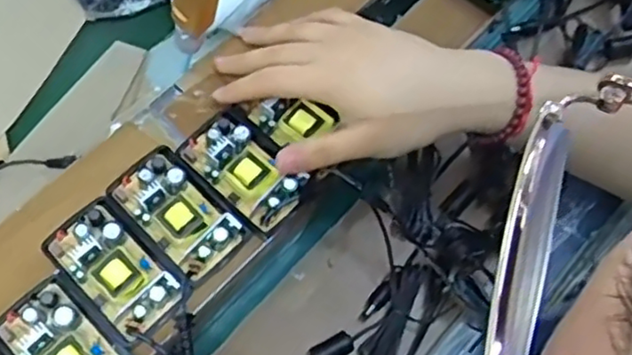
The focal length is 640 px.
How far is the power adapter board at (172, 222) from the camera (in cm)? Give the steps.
Edges: (133, 166), (224, 260)
Real size: about 7.7 cm
Size in the image = sqrt((224 - 133)^2 + (260 - 166)^2) = 131 px
Depth = focal length * real size / size in the image = 640 * 7.7 / 131 = 37.6 cm
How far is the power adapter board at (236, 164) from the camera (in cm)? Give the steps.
Edges: (204, 126), (291, 212)
Real size: about 7.5 cm
Size in the image = sqrt((291 - 204)^2 + (212 - 126)^2) = 122 px
Depth = focal length * real size / size in the image = 640 * 7.5 / 122 = 39.3 cm
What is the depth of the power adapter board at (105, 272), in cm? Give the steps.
Edges: (67, 220), (163, 324)
Real size: about 8.0 cm
Size in the image = sqrt((163 - 67)^2 + (324 - 220)^2) = 142 px
Depth = focal length * real size / size in the image = 640 * 8.0 / 142 = 36.1 cm
